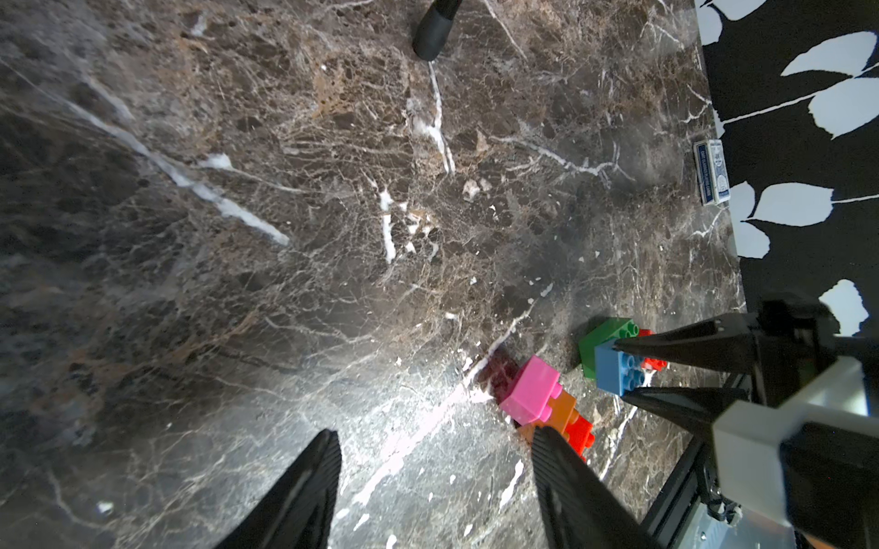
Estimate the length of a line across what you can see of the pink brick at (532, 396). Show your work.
Real size ≈ 3.9 cm
Edges: (517, 422), (550, 366)
Apparent size = √((550 - 517)² + (422 - 366)²) = 65 px
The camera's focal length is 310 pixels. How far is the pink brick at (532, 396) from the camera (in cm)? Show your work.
Depth = focal length × real size / apparent size = 310 × 3.9 / 65 = 18.6 cm
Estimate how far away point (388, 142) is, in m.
0.181
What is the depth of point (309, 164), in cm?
15.5
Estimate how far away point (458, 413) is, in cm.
19.4
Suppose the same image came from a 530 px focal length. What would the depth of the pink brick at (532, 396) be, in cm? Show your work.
Depth = focal length × real size / apparent size = 530 × 3.9 / 65 = 31.8 cm
